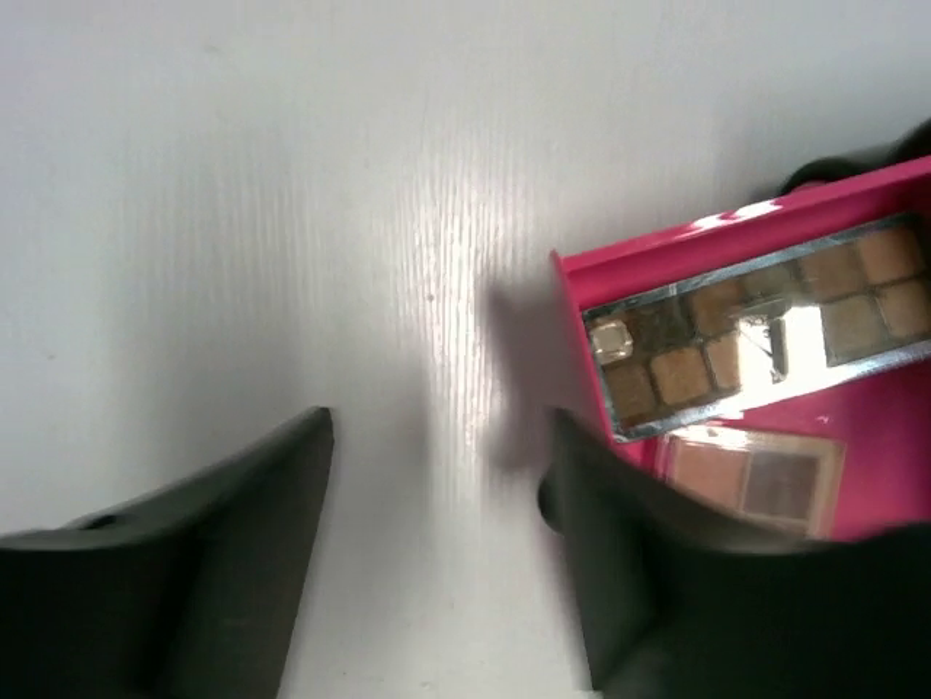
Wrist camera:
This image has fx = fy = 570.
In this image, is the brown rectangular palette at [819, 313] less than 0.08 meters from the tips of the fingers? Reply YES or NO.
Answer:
NO
